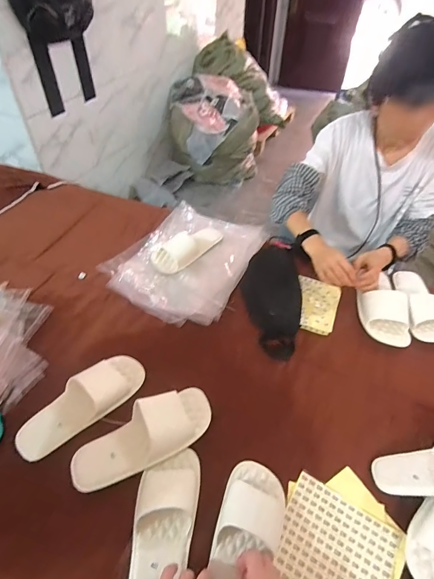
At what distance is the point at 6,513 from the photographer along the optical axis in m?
0.571

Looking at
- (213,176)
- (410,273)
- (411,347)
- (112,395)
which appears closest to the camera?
(112,395)

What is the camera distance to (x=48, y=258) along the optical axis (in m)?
1.004

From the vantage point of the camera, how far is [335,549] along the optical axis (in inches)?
21.31

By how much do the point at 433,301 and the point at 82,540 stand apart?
2.891ft

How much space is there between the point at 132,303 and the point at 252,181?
225.4cm

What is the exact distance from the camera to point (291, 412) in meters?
0.701

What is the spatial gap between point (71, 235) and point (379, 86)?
3.067 feet

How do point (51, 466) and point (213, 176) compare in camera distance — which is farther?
point (213, 176)

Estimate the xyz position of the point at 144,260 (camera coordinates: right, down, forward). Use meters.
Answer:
(-0.195, -0.077, 0.934)

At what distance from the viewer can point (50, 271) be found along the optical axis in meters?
0.952

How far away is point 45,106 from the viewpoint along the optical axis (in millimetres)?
1651

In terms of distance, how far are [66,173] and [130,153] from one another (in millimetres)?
543

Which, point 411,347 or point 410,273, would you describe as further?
point 410,273

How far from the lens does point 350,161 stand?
101.8 cm

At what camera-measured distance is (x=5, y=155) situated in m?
1.800

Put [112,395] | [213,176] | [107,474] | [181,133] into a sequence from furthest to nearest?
[213,176] > [181,133] > [112,395] > [107,474]

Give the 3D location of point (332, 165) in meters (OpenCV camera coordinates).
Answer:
(0.345, -0.370, 1.038)

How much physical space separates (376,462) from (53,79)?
195.3cm

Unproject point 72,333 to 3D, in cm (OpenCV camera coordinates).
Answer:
(-33.9, 10.4, 81.3)

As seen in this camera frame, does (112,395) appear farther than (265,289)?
No

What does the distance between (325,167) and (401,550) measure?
91.9 centimetres

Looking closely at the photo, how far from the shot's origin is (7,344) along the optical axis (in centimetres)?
73.3
